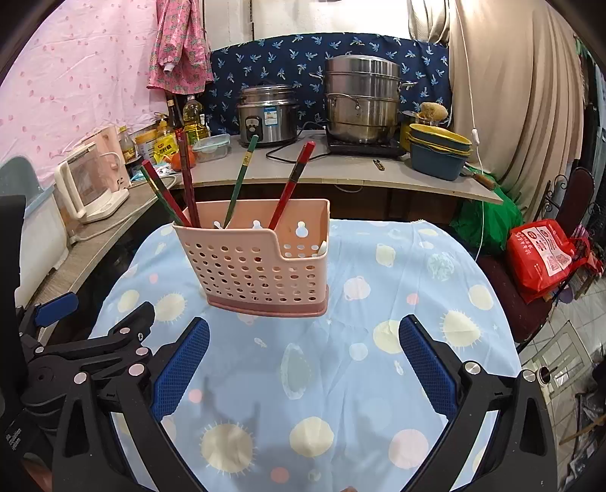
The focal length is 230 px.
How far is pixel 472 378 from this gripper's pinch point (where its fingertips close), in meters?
0.092

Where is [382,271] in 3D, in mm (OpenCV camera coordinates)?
(127, 27, 368)

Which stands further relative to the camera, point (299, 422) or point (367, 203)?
point (367, 203)

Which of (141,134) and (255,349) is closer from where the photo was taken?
(255,349)

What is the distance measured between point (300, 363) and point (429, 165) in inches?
26.88

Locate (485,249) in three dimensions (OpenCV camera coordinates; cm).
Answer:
(72.9, -2.1, 74.0)

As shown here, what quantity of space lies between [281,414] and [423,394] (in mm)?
167

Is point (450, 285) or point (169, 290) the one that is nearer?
point (450, 285)

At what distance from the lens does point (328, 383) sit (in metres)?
0.244

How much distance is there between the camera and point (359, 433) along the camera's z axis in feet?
0.633

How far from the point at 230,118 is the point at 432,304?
127.3cm

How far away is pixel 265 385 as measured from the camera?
24.4 centimetres

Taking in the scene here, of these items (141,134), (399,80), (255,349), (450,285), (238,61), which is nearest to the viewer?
(255,349)

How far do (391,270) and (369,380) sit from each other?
0.187 metres

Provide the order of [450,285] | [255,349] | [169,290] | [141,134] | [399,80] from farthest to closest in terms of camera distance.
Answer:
[141,134], [399,80], [169,290], [450,285], [255,349]

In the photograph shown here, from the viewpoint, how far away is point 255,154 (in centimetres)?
81.9

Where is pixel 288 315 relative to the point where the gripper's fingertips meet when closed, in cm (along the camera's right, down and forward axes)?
(-2.4, 4.8, 19.1)

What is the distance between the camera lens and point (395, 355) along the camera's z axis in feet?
0.856

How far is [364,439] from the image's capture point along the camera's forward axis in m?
0.186

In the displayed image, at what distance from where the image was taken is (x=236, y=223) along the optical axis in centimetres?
30.5

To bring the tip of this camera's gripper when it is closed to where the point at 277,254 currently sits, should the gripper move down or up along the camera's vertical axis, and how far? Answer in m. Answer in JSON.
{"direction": "up", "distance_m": 0.036}

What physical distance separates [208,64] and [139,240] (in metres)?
0.903

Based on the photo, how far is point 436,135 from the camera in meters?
0.543

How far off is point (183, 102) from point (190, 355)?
136.9cm

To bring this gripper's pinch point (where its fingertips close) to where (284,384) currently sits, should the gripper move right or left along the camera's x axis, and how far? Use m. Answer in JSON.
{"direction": "left", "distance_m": 0.025}

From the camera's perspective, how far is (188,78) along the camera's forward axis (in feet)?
2.680

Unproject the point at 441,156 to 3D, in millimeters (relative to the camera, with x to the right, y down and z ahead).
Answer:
(415, -298, 577)
